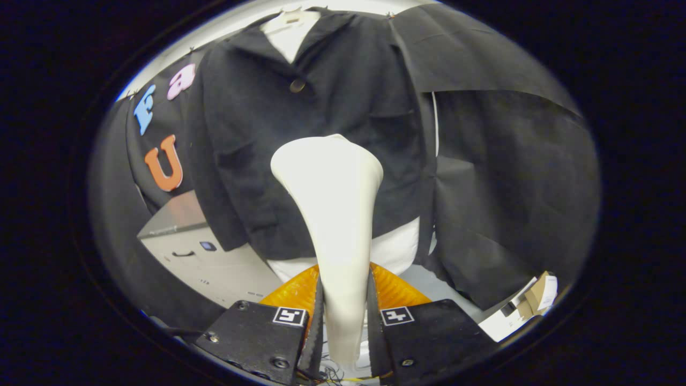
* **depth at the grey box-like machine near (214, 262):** 30.4 cm
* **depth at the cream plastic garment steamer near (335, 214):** 12.1 cm
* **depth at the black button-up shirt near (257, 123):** 20.2 cm
